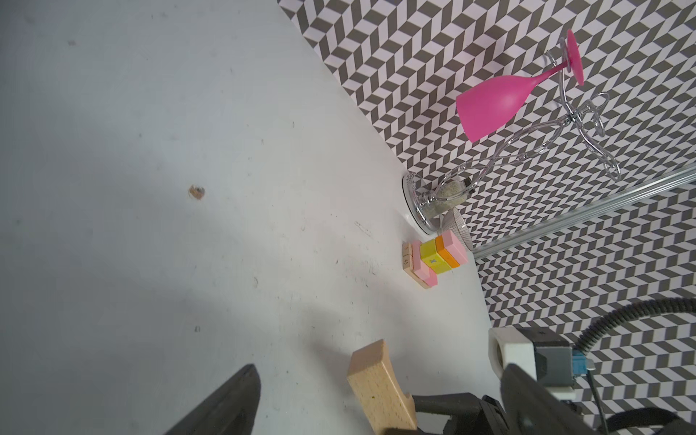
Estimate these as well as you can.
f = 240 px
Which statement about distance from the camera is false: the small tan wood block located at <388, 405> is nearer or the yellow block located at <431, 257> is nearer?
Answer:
The yellow block is nearer.
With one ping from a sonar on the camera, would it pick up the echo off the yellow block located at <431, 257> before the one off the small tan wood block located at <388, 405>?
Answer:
No.
